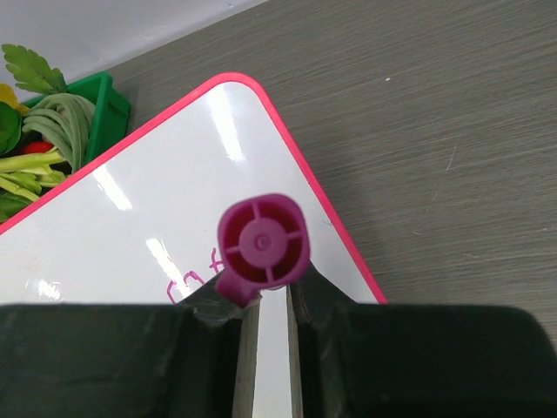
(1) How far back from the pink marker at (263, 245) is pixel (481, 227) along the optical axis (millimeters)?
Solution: 223 millimeters
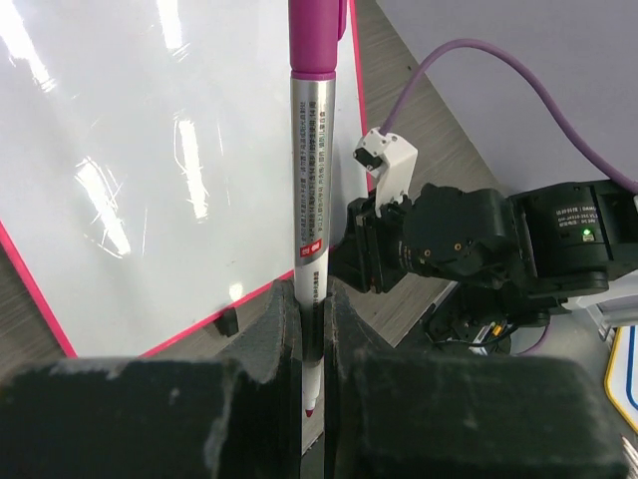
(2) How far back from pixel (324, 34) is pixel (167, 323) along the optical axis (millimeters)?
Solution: 261 millimeters
